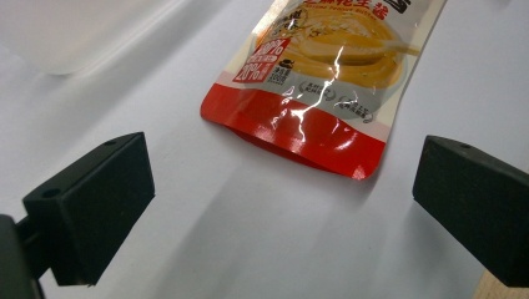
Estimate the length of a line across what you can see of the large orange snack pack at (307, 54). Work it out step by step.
Actual size ~ 8.8 cm
Opposite edges: (252, 32), (400, 93)
Size in the image = sqrt((400 - 252)**2 + (93 - 32)**2) = 160 px
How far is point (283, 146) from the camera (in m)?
0.12
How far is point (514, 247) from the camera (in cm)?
6.0
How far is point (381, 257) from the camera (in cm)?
10.4
